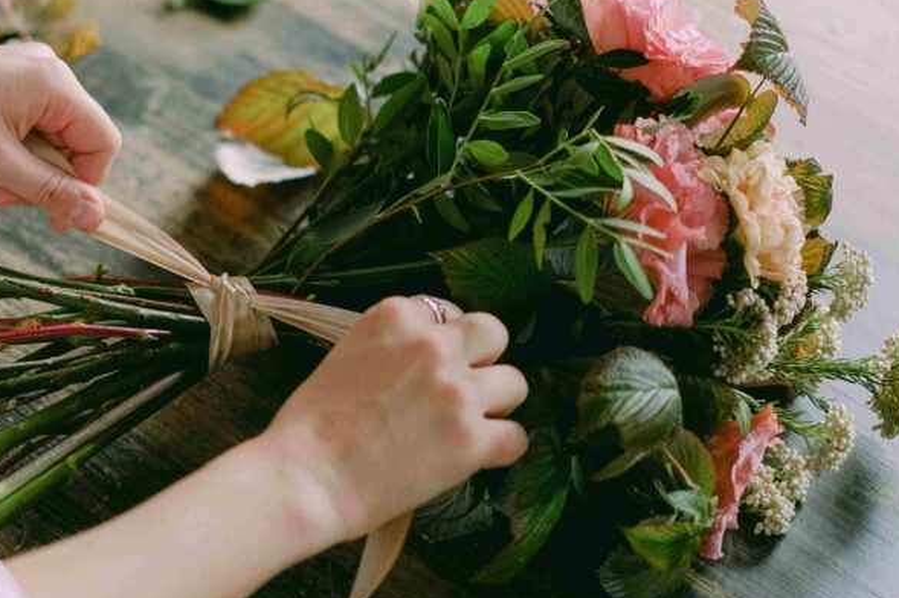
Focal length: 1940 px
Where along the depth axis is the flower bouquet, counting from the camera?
The depth is 80 centimetres.
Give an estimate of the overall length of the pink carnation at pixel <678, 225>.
I'd put the pink carnation at pixel <678, 225> at 8 centimetres.
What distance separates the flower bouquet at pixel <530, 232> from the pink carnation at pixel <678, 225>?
~7 centimetres
